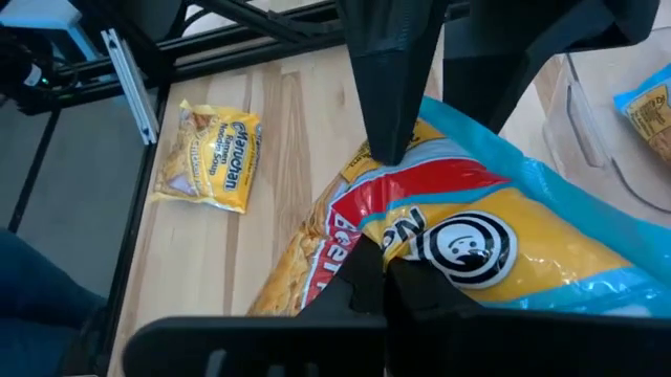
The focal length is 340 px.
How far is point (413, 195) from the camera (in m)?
0.10
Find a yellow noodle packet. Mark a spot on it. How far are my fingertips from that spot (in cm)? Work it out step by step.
Where the fingertips would meet: pixel (373, 249), depth ≈ 10.9 cm
Yellow noodle packet: pixel (206, 174), depth ≈ 39.2 cm
Ahead = object depth − fingertip depth = 39.2 − 10.9 = 28.3 cm
Right of the fingertips ≈ -16.7 cm
Down from the fingertips ≈ -3.9 cm
Total distance = √(ahead² + right² + down²) = √(28.3² + (-16.7)² + (-3.9)²) = 33.1 cm
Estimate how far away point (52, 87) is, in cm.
55.3
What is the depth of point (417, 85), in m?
0.11
